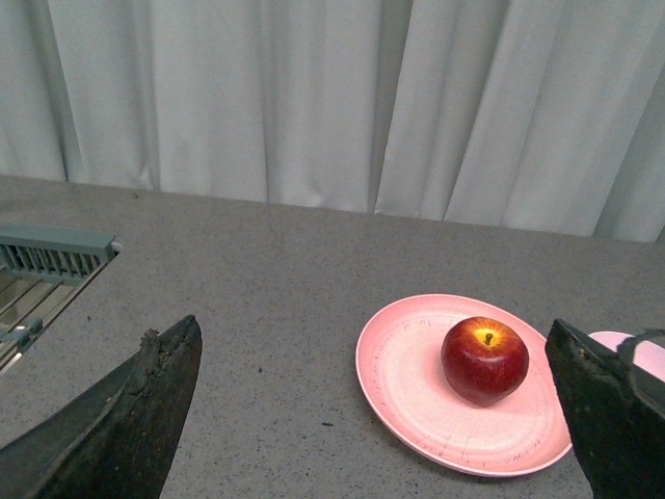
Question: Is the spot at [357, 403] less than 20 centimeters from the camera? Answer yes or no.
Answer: no

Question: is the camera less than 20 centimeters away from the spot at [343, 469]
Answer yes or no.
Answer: no

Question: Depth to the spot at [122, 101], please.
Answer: The camera depth at the spot at [122, 101] is 71.1 centimeters.

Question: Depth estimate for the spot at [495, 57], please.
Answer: The camera is separated from the spot at [495, 57] by 58.7 centimeters.

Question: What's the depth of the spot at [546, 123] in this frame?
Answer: Along the camera's viewing axis, the spot at [546, 123] is 64.5 centimeters out.

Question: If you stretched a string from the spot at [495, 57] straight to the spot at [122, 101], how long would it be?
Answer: The spot at [495, 57] and the spot at [122, 101] sit about 60.8 centimeters from each other.

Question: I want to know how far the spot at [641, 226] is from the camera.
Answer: The z-distance from the camera to the spot at [641, 226] is 73.0 centimeters.

